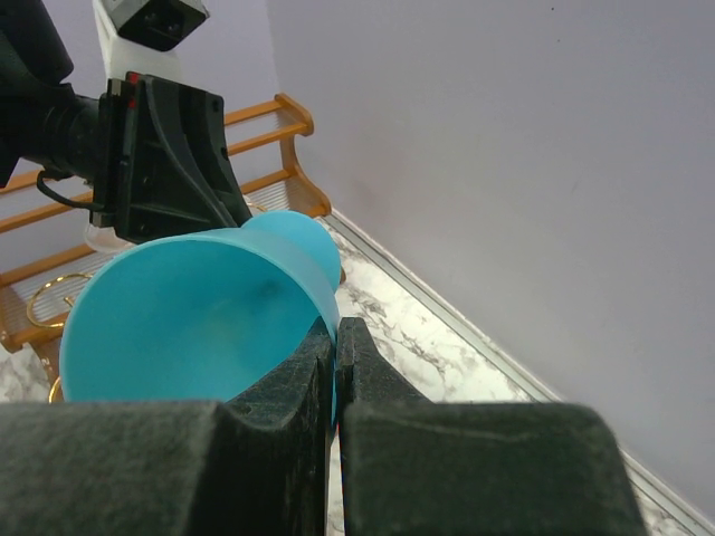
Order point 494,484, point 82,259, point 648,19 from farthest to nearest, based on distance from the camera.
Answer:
1. point 82,259
2. point 648,19
3. point 494,484

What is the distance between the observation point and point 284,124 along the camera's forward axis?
70.6 cm

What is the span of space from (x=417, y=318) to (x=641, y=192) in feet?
1.370

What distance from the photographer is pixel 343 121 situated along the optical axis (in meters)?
0.821

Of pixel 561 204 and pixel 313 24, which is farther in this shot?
pixel 313 24

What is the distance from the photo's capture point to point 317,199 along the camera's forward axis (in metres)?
0.753

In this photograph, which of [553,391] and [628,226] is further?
[553,391]

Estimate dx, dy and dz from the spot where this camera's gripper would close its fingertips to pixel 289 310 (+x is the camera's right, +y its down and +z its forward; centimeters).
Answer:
(-2.4, 0.0, 4.7)

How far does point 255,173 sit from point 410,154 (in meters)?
0.286

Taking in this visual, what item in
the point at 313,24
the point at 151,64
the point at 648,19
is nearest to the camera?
the point at 151,64

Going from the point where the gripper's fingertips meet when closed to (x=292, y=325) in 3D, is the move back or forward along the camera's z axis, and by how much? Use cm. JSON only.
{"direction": "forward", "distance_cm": 4.6}

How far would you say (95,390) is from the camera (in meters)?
0.134

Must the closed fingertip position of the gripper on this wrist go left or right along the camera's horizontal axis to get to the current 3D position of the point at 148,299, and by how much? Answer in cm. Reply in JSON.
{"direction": "left", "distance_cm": 6.8}

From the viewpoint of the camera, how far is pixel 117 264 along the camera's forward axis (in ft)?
0.447

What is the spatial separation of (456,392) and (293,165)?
1.557 feet

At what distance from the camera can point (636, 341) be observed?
0.539m

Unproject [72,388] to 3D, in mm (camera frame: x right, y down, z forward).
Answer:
(-84, 34, 126)

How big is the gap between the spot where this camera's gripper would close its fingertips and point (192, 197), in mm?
168

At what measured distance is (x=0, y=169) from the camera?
29.9 centimetres

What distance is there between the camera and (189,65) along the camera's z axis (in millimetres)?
794

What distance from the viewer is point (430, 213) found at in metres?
0.744

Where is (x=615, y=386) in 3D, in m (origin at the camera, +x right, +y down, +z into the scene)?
(0.350, 0.160, 0.598)

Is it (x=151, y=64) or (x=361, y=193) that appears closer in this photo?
(x=151, y=64)

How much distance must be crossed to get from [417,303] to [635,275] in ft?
1.241

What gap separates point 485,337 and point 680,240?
1.199 feet

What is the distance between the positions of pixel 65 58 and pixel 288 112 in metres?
0.441

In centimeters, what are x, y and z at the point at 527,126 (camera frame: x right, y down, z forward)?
(20.2, -17.2, 52.4)
